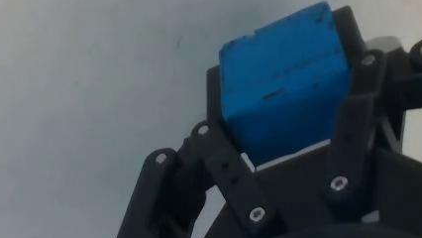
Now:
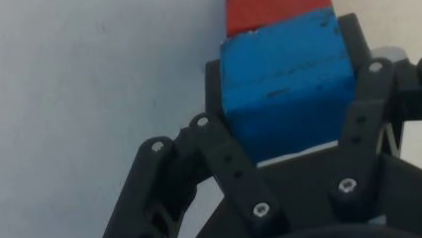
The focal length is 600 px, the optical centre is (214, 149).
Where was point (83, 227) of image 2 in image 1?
[28, 31]
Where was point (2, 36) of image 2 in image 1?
out of view
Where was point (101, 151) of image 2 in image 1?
out of view
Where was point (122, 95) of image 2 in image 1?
out of view
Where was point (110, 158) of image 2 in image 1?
out of view
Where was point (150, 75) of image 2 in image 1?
out of view
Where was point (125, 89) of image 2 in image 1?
out of view
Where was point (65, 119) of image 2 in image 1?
out of view
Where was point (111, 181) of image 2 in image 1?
out of view
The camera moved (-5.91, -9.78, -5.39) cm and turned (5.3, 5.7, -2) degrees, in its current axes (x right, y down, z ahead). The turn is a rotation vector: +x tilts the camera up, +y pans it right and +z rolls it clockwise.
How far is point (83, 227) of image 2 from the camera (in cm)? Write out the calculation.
Match in image 1: (28, 31)
Lens distortion: small
Corrected for the turn = (28, 31) rotated by (-5.3, -5.7, 2) degrees = (-33, 77)
Parallax in y = 77 - 227 = -150 px
Pixels from centre = 77 - 149 = -72 px
Depth = (focal length × move down - pixels from centre × move ahead) / parallax = (600 × (-9.78) - (-72) × (-5.39)) / (-150) = (-5868 - 388.08) / (-150) = -6256.08 / (-150) = 41.7 cm
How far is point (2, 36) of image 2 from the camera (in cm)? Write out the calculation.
Match in image 1: out of view, so can't triangulate
Depth by eye ≈ 32.4 cm
